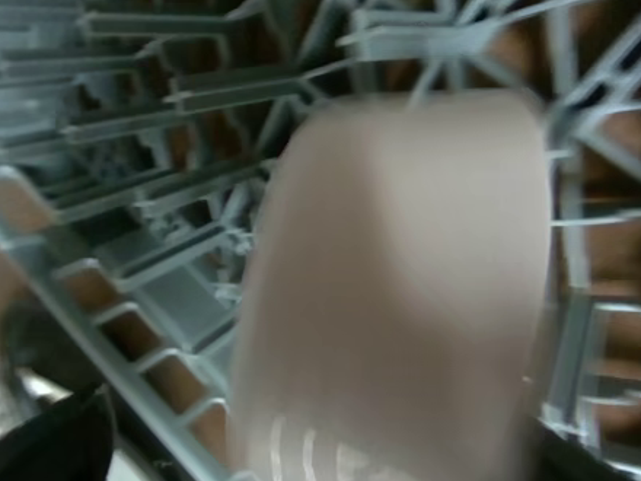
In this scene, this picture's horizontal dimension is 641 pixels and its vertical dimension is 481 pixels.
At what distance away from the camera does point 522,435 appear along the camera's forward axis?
7.5cm

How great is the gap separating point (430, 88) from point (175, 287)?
8.02 inches

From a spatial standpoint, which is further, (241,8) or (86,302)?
(86,302)

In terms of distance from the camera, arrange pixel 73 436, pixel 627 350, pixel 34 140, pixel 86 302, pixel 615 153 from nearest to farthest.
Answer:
1. pixel 73 436
2. pixel 615 153
3. pixel 627 350
4. pixel 86 302
5. pixel 34 140

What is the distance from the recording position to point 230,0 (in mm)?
244

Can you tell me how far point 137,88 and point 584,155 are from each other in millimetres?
254

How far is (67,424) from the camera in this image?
0.237 ft

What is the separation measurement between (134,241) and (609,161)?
27.1 centimetres

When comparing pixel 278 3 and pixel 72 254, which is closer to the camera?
pixel 278 3

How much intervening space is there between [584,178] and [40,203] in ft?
0.993

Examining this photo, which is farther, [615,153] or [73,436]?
[615,153]

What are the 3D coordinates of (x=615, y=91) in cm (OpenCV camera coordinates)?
(10.6, -5.4, 17.7)

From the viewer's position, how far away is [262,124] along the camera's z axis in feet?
0.840

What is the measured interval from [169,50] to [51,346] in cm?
40.0

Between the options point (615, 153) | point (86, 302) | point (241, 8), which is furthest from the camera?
point (86, 302)

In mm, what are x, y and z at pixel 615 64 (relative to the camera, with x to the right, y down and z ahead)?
(104, -62, 174)

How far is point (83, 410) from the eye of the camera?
7.8 cm

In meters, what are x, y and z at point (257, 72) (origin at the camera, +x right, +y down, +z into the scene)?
(-0.033, -0.087, 0.241)

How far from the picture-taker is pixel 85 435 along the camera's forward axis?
0.079 meters

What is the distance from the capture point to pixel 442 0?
19.4 centimetres

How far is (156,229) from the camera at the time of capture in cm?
32.4

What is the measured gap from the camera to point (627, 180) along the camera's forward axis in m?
0.186

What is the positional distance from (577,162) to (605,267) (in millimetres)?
46
